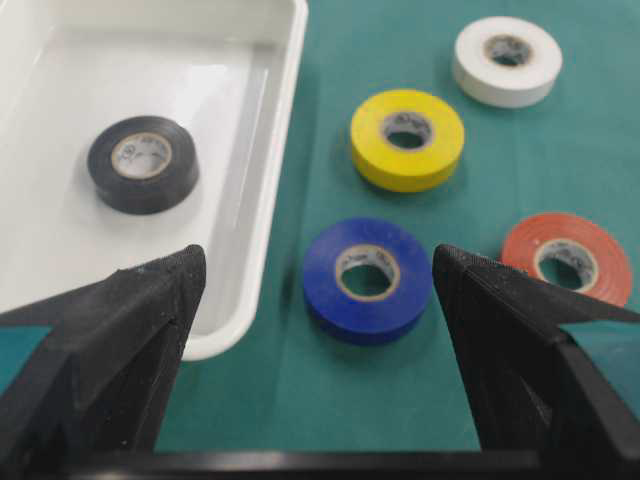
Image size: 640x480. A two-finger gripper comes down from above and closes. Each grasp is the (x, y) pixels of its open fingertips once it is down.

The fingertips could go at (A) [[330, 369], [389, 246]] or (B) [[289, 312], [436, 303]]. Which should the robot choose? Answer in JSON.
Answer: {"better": "B", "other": "finger_hits_object"}

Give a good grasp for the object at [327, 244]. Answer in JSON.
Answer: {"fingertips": [[291, 280], [432, 288]]}

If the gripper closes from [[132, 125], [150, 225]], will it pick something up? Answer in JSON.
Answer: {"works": true}

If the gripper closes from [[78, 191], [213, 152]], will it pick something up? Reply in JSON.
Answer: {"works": true}

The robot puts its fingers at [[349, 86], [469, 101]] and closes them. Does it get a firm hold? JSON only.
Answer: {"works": false, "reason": "slips"}

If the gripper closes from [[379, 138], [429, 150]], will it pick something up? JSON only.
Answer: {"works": false, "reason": "too_narrow"}

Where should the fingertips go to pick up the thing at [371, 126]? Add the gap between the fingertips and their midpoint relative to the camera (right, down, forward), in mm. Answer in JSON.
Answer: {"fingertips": [[339, 131], [470, 158]], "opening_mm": 90, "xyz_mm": [63, -61, 428]}

